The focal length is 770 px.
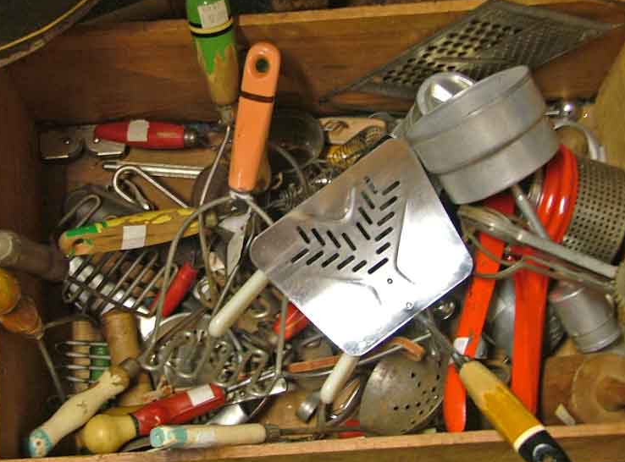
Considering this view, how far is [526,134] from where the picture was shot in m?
0.75

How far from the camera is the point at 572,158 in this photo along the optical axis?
0.81m

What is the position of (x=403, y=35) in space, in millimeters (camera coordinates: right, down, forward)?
(97, -209, 817)

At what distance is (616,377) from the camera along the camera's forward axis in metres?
0.77

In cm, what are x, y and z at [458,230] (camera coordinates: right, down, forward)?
(16, 0, 85)

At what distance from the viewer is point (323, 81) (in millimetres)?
897

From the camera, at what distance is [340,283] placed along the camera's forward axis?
0.81m

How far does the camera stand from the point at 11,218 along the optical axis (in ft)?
2.79

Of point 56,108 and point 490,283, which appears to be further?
point 56,108

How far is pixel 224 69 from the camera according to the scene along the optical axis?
0.79 metres

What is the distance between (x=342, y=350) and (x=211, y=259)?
20 centimetres

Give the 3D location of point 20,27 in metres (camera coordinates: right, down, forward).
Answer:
(-0.25, -0.18, 0.66)

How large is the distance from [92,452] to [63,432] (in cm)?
4

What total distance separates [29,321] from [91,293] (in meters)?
0.10

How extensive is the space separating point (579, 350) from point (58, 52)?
65 centimetres

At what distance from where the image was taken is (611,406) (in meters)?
0.77

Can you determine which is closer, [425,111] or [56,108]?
[425,111]

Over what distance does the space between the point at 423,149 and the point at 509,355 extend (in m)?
0.25

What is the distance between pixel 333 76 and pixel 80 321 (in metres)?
0.41

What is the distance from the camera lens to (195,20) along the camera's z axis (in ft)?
2.50
